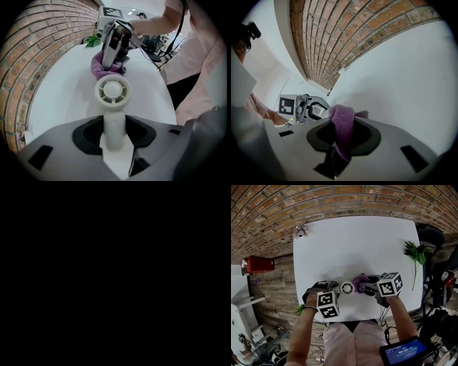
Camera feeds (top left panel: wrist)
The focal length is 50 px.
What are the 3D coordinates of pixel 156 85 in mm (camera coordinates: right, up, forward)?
(149, 16, 158)

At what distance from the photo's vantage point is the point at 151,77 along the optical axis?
173mm

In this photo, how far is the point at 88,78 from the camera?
0.534 ft

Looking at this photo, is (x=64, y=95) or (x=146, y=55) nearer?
(x=64, y=95)

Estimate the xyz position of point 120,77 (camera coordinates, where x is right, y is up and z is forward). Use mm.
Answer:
(14, 25, 100)

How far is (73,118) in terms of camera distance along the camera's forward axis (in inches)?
4.06

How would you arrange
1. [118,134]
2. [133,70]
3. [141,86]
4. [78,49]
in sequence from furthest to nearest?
[78,49]
[133,70]
[141,86]
[118,134]

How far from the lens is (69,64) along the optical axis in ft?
0.673

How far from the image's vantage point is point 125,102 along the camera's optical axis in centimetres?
8.7

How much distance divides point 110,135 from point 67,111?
0.125 meters

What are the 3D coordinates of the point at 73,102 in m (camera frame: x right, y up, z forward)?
(-0.111, -0.034, 0.123)

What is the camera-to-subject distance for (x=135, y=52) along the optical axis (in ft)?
0.853

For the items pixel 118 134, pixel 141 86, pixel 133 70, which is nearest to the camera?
pixel 118 134

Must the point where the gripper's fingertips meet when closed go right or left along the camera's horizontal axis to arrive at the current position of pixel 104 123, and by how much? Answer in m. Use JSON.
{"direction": "left", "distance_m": 0.024}

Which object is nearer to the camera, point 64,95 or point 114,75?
point 114,75

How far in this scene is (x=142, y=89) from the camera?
0.487 ft

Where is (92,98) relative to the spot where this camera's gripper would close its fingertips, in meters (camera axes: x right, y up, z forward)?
(-0.063, 0.031, 0.022)

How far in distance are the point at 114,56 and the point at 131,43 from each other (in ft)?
0.257

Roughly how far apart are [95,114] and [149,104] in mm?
141

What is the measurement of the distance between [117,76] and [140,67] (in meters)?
0.151

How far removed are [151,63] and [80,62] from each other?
1.124ft

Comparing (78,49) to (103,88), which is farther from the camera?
(78,49)

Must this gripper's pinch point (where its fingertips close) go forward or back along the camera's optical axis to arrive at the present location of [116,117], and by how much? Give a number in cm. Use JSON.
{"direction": "back", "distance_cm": 2.7}

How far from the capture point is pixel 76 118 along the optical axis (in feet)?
0.341

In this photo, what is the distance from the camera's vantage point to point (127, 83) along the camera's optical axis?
96 millimetres

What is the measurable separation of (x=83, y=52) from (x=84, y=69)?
18.1 centimetres

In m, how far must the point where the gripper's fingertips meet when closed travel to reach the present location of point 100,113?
0.039
